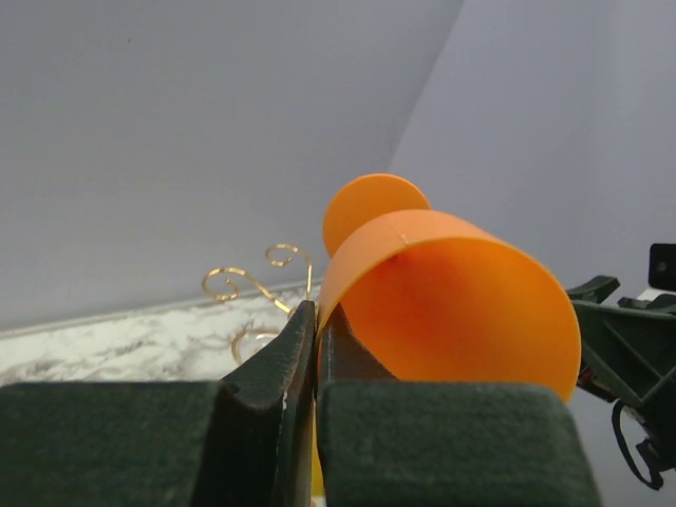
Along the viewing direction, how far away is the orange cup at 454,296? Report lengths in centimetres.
18.4 cm
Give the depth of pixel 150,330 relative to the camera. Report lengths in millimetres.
790 mm
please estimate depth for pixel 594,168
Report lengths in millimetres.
707 mm
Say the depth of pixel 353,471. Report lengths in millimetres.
30 mm
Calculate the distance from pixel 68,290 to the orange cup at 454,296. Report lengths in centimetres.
73.5 cm
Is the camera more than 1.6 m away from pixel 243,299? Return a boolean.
false
